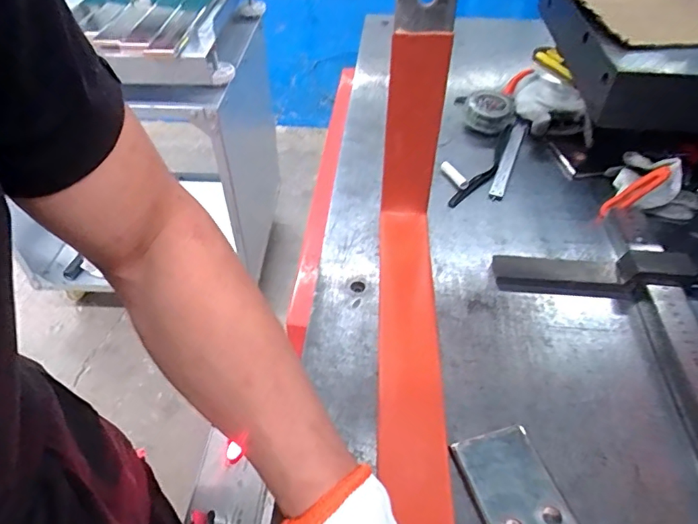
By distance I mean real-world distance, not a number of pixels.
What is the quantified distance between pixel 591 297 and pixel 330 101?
87.38 inches

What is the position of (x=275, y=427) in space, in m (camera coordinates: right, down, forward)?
(-0.042, 0.094, 0.283)

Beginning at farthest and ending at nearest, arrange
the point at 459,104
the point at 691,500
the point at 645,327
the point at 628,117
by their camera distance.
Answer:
the point at 459,104
the point at 628,117
the point at 645,327
the point at 691,500

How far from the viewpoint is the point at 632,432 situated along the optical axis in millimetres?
380

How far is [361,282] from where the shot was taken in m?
0.487

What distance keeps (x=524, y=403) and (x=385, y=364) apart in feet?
0.373

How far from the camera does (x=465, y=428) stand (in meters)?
0.377

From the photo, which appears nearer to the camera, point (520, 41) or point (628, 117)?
point (628, 117)

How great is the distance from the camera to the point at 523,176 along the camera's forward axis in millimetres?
615

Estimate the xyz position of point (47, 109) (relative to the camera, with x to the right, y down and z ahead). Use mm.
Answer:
(-129, -65, 214)

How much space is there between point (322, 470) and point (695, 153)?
1.982 ft

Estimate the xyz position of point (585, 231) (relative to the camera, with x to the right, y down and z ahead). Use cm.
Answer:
(25.6, -3.2, 53.6)

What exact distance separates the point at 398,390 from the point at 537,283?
7.13 inches

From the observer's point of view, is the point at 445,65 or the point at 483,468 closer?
the point at 483,468

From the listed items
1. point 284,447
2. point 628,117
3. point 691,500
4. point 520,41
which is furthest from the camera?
point 520,41

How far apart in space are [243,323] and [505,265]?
29.2 cm

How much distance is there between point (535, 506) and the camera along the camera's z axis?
1.091ft

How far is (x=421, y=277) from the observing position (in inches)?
19.20

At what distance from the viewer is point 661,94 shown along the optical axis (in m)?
0.491

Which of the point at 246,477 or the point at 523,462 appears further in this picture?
the point at 246,477

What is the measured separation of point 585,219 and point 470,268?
0.518 ft

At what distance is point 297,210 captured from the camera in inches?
78.59

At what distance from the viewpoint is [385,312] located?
46.0 cm
